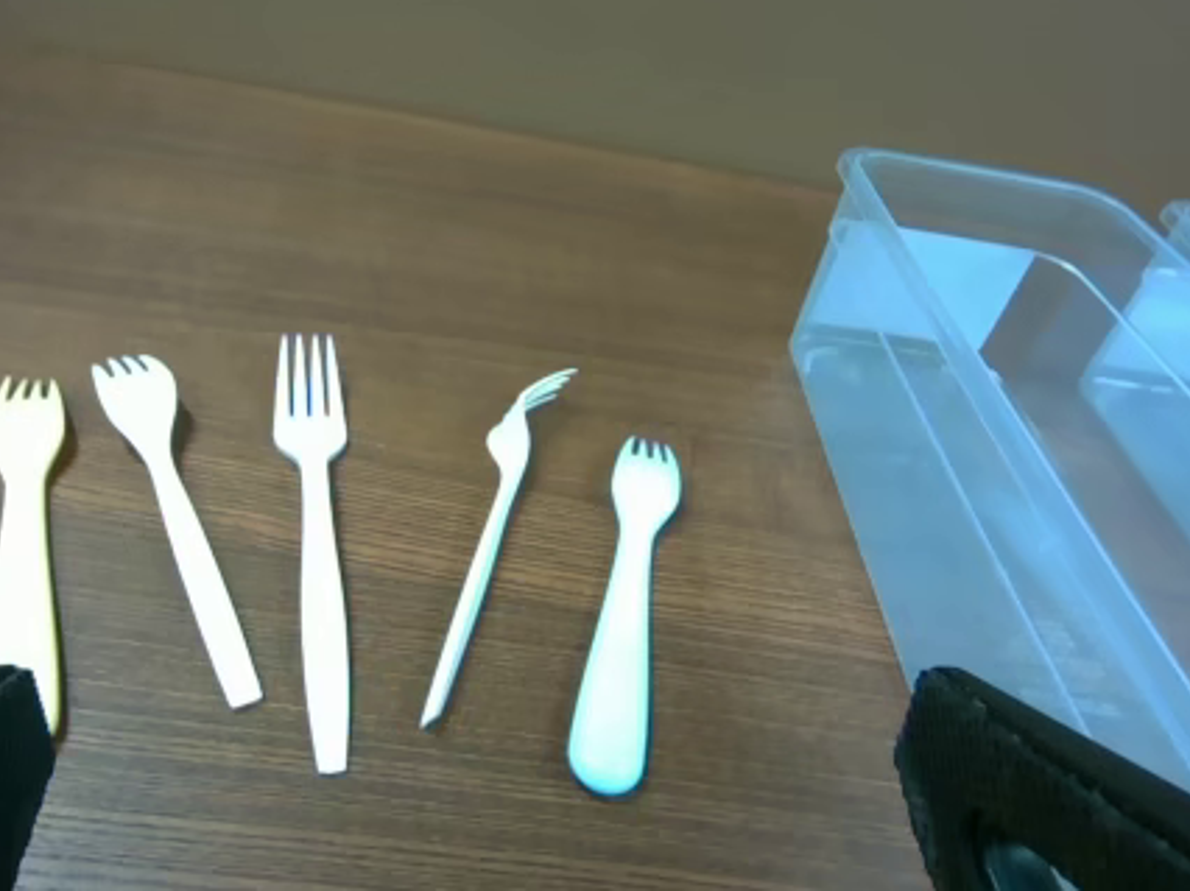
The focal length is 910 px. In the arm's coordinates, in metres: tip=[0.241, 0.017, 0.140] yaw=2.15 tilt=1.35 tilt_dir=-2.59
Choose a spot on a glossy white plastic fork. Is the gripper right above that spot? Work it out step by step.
Glossy white plastic fork: pixel (607, 738)
Going straight down, the gripper lands: below the picture
Offset right in the picture ≈ 0.060 m
Offset up in the picture ≈ 0.088 m
Picture right, in the arm's axes = (cos(yaw), sin(yaw)) = (cos(2.15), sin(2.15)) = (-0.547, 0.837)
Picture up, in the arm's axes = (-sin(yaw), cos(yaw)) = (-0.837, -0.547)
Move = offset right × picture right + offset up × picture up = 0.060 × (-0.547, 0.837) + 0.088 × (-0.837, -0.547) = (-0.106, 0.002) m
New position = tip + move = (0.241, 0.017) + (-0.106, 0.002) = (0.135, 0.019) m
Distance to move = √((-0.106)² + 0.002²) = 0.106 m
Lined up (within 0.02 m)? 0.106 ≥ 0.02, so no
